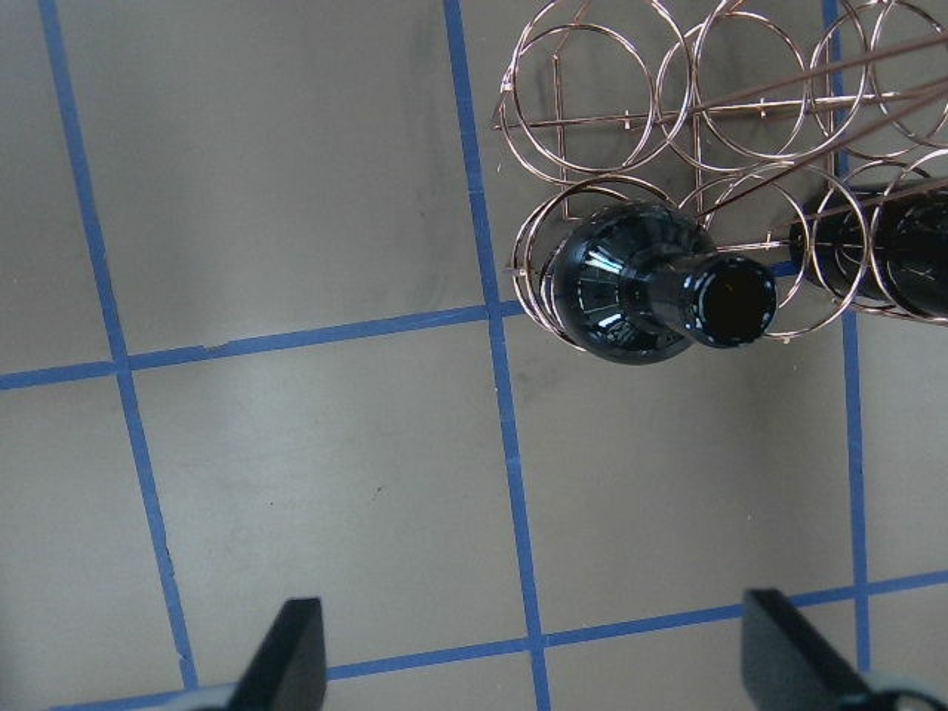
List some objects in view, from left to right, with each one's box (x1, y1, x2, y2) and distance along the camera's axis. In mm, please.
- dark glass bottle: [553, 201, 776, 364]; 260 mm
- dark glass bottle: [791, 185, 948, 317]; 325 mm

